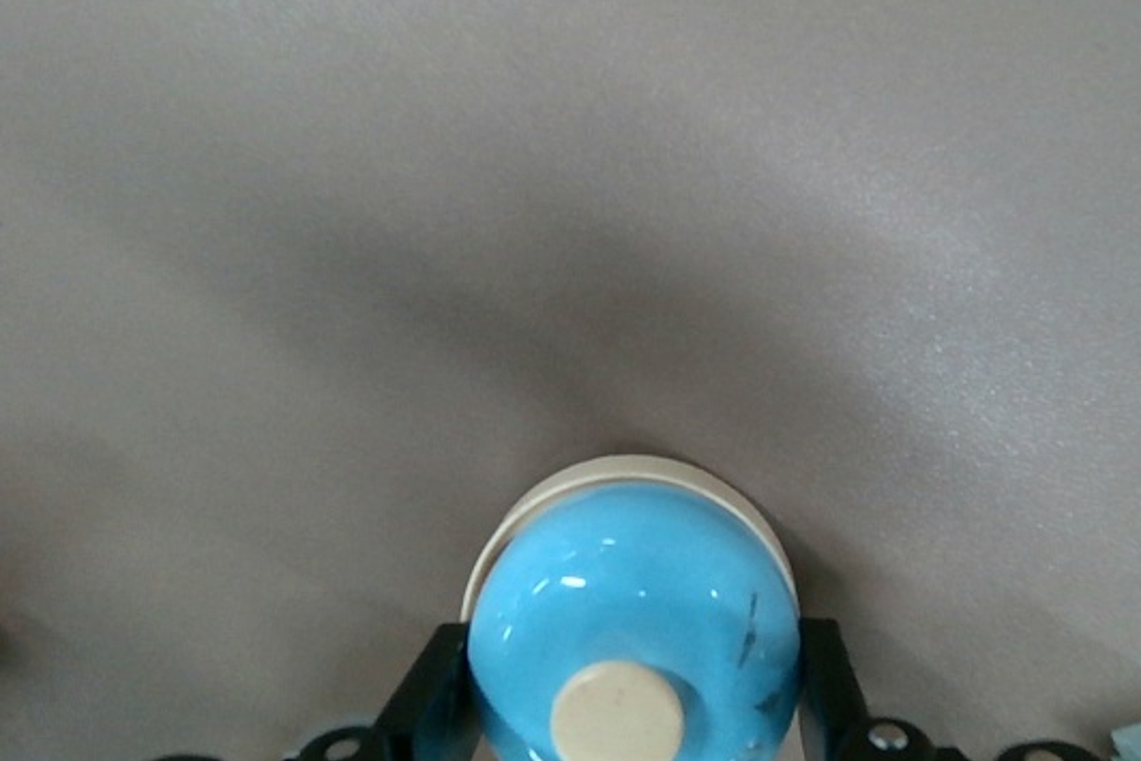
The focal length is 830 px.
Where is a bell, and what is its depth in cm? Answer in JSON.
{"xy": [633, 669], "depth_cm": 12.1}
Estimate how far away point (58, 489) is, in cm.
17.5
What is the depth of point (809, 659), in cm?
13.8
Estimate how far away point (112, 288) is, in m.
0.17
